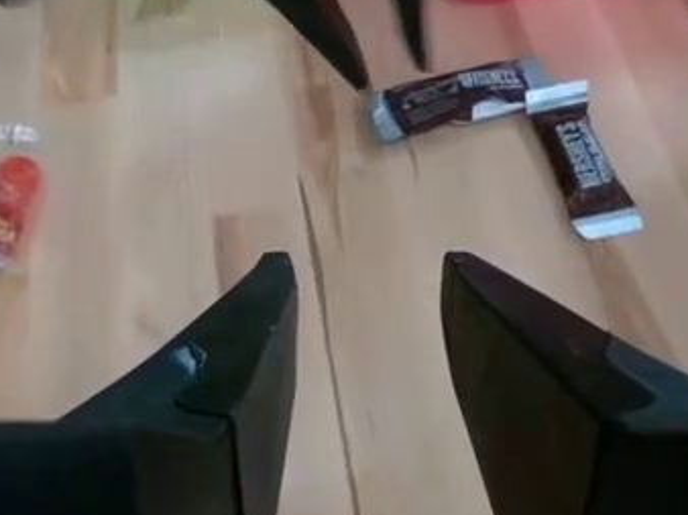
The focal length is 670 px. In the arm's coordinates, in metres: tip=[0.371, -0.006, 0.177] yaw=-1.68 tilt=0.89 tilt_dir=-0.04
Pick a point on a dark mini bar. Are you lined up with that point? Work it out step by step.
Dark mini bar: pixel (459, 98)
Going straight down, the gripper lands at: (391, 446)
Offset right in the image ≈ 0.041 m
Offset up in the image ≈ 0.155 m
Image right, in the arm's axes = (cos(yaw), sin(yaw)) = (cos(-1.68), sin(-1.68)) = (-0.109, -0.994)
Image up, in the arm's axes = (-sin(yaw), cos(yaw)) = (0.994, -0.109)
Move = offset right × image right + offset up × image up = 0.041 × (-0.109, -0.994) + 0.155 × (0.994, -0.109) = (0.150, -0.058) m
Target = tip + move = (0.371, -0.006) + (0.150, -0.058) = (0.521, -0.064) m
Length of the move = √(0.150² + (-0.058)²) = 0.161 m
Lined up (within 0.02 m)? 0.161 ≥ 0.02, so no
